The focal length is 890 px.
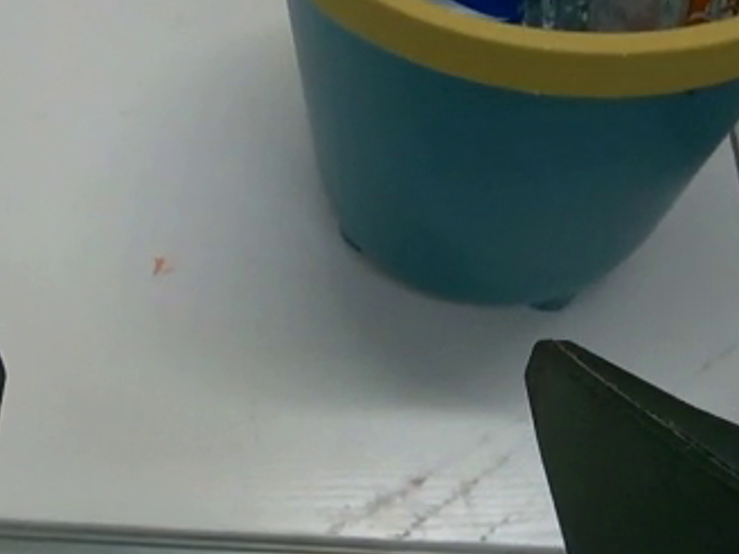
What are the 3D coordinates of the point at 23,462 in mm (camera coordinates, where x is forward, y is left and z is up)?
(490, 196, -105)

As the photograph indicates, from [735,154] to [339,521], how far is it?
1.144 ft

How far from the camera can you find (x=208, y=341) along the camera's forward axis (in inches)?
20.71

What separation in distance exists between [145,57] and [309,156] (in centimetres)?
14.9

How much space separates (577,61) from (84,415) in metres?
0.35

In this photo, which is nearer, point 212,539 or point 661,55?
point 661,55

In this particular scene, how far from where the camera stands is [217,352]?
0.52 m

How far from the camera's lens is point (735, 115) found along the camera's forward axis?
358 mm

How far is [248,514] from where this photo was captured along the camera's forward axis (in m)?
0.48

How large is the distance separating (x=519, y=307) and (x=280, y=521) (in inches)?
7.26

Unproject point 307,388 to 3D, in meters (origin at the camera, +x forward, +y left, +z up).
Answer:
(0.515, 0.037, -0.064)

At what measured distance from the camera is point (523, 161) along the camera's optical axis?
1.146ft

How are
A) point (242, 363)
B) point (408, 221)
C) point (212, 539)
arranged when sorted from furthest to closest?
point (242, 363)
point (212, 539)
point (408, 221)

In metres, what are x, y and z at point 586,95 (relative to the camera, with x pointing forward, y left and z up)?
(0.287, -0.068, 0.058)

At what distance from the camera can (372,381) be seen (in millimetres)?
517

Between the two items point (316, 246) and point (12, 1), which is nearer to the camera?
point (316, 246)

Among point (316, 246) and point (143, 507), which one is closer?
point (143, 507)

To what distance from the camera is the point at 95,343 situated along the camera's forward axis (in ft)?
1.72

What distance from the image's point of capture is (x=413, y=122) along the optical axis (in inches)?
13.55

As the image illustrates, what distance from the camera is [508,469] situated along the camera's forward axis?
19.62 inches

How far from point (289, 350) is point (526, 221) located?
182mm

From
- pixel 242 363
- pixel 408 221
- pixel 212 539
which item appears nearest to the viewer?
pixel 408 221

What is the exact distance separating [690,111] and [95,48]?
0.45 metres
